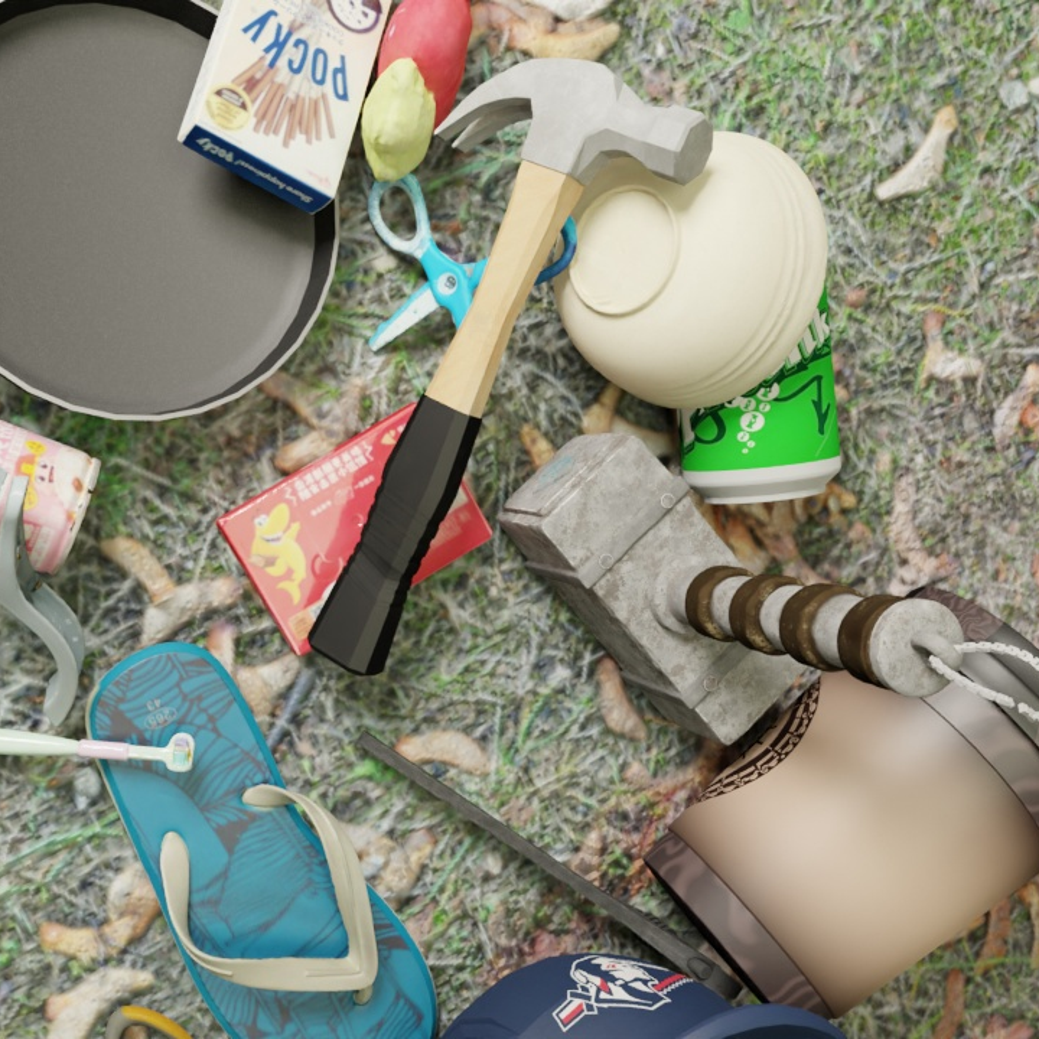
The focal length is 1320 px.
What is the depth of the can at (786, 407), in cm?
75.9
